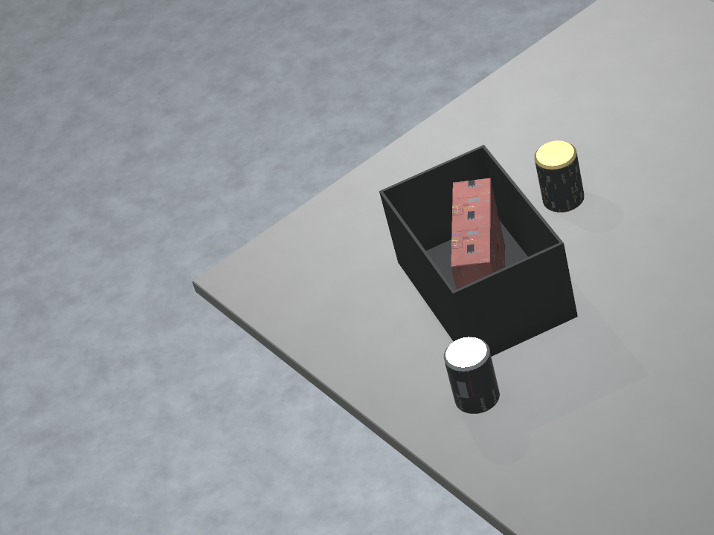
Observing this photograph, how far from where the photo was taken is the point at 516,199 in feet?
11.607

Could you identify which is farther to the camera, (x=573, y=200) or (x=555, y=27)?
(x=555, y=27)

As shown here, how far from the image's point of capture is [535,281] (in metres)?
3.418

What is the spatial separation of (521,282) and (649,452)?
0.354 m

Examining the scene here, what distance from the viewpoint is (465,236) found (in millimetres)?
3459

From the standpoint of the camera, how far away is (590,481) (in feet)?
10.642

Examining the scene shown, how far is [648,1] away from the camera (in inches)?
160.77

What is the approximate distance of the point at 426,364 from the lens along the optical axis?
3.498m

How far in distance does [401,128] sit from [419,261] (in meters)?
1.797

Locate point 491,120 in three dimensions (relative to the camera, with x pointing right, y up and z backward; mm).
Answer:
(251, 275, -3920)

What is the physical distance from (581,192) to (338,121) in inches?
68.08

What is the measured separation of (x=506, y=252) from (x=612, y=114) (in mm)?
392

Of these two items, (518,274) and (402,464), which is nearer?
(518,274)

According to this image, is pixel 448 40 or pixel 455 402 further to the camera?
pixel 448 40

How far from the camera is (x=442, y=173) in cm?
360.4

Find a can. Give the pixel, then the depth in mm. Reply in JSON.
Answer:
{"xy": [471, 375], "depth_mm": 3328}

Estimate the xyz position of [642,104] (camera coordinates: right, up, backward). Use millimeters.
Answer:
(523, 300, -3865)

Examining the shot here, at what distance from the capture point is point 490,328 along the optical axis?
11.288 ft
